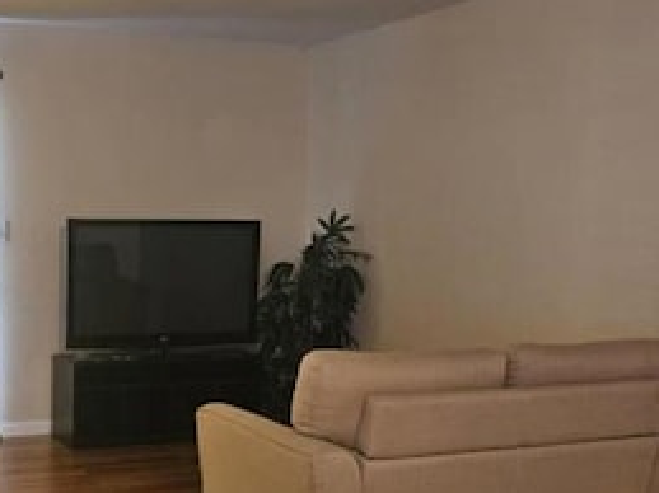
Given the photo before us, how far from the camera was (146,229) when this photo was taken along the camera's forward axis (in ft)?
21.2

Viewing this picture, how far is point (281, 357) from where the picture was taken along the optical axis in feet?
21.7

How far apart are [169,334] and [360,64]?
1.98 m

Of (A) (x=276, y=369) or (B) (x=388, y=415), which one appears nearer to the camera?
(B) (x=388, y=415)

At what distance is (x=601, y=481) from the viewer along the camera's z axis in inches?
152

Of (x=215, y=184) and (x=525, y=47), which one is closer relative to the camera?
(x=525, y=47)

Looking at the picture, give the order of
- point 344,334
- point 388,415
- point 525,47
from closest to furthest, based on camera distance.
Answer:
point 388,415
point 525,47
point 344,334

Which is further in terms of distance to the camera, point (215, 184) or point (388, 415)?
point (215, 184)

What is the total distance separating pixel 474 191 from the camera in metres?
5.71

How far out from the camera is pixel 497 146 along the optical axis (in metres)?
5.54

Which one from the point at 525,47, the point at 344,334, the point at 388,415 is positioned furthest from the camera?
the point at 344,334

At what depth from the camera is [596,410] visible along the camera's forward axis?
150 inches

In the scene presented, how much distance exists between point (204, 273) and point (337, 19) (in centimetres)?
169

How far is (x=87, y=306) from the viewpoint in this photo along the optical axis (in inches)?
248

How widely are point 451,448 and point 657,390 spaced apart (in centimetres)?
84

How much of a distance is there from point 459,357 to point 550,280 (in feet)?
5.35

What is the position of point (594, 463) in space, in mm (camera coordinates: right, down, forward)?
(887, 745, 3819)

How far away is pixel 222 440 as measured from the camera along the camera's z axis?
3.84 meters

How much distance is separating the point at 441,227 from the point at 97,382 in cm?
210

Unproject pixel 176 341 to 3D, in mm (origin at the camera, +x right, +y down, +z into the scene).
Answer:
(-934, 584, 6566)

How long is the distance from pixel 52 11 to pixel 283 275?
2176mm

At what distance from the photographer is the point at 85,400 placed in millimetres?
6068

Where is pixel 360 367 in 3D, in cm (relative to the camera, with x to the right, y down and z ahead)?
(9, 38, 346)
